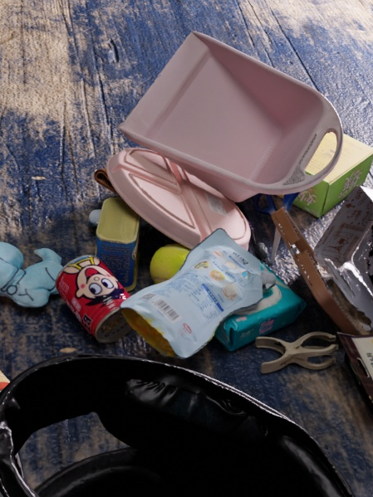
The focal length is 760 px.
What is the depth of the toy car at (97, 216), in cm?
107.9
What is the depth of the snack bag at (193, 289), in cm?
91.5
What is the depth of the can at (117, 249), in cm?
99.7
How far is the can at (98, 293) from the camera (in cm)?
92.1
